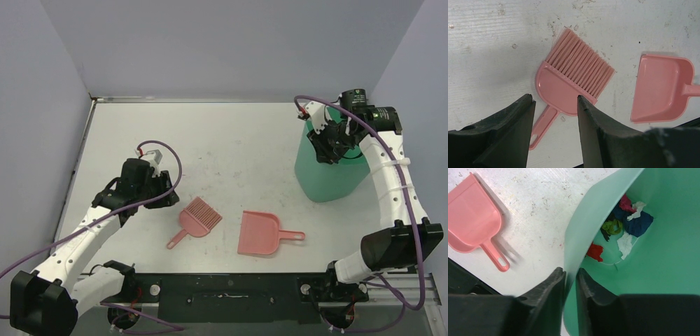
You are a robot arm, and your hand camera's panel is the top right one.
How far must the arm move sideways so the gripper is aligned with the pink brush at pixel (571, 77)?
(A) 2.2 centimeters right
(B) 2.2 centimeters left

A

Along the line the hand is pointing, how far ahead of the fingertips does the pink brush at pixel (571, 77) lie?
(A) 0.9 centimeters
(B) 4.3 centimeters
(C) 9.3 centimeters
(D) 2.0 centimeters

C

